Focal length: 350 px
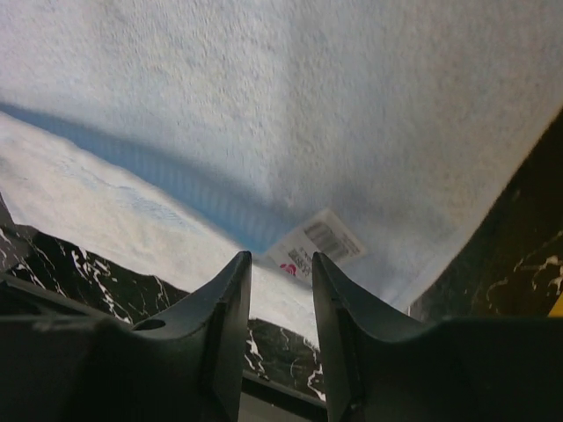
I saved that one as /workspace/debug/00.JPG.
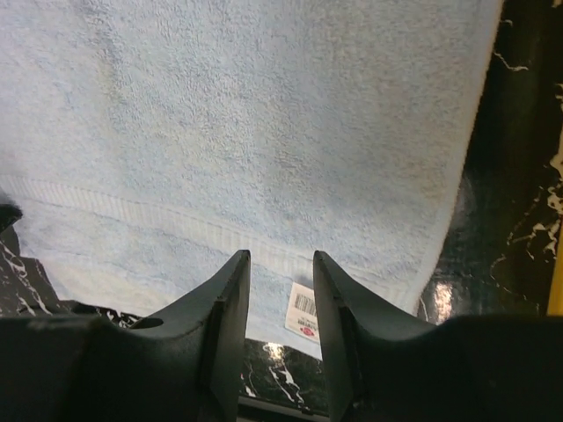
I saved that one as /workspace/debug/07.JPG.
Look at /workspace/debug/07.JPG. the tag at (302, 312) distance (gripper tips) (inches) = 3.7
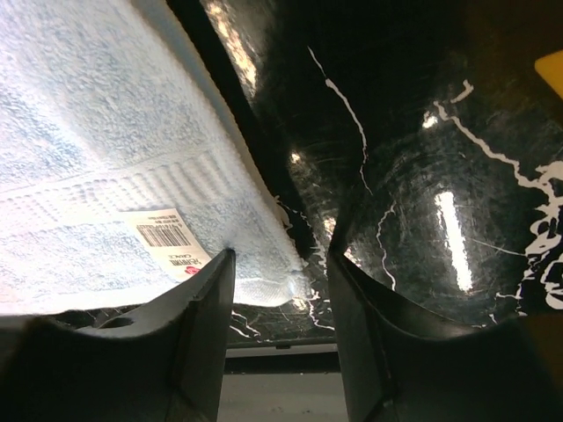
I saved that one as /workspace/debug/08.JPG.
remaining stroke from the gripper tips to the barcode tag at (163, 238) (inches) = 0.3
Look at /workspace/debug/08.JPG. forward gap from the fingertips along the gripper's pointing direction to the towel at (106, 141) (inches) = 0.6
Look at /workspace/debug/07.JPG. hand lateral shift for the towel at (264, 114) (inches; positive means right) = -0.3
